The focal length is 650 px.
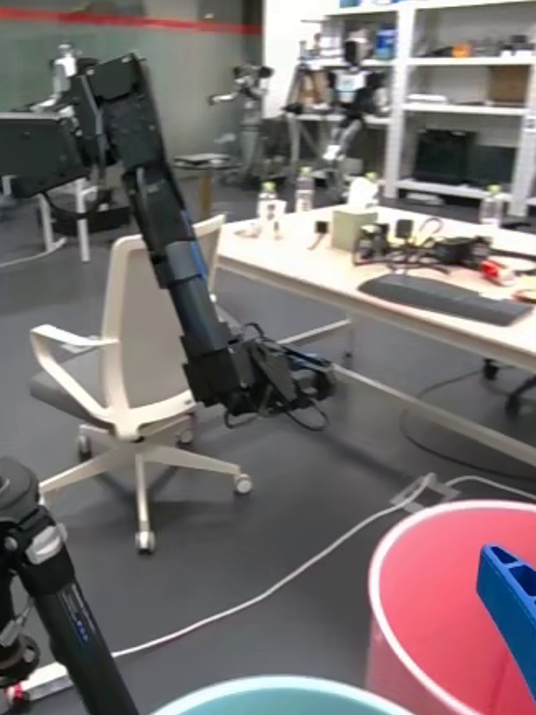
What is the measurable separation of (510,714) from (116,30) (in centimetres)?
788.4

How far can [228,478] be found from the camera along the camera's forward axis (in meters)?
2.286

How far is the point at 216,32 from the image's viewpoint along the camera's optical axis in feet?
25.611

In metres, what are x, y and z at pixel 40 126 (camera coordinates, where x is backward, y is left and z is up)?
(-0.431, 0.152, 0.154)

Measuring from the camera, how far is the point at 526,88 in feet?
20.891

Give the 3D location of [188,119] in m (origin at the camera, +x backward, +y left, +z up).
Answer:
(-7.824, 0.953, 2.833)

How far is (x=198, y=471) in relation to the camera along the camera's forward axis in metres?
2.325

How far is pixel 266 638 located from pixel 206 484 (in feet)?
2.385

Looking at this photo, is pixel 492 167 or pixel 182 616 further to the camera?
pixel 492 167

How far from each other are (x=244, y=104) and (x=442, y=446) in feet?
22.253

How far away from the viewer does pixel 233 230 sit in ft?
8.123

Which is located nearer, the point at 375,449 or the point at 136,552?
the point at 136,552

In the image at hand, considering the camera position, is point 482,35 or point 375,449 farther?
point 482,35

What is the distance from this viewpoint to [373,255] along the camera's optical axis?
2122 millimetres

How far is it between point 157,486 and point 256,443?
460mm

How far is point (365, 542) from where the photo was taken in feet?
6.407

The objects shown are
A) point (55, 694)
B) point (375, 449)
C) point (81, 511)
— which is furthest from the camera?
point (375, 449)

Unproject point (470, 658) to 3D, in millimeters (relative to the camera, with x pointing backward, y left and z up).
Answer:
(-402, -127, -188)

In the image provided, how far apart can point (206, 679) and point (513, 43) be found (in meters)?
6.630

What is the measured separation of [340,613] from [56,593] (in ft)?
4.228

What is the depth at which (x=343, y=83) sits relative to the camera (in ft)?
18.119

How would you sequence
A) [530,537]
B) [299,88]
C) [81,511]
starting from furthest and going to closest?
[299,88] > [81,511] > [530,537]

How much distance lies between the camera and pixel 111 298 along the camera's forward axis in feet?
5.450
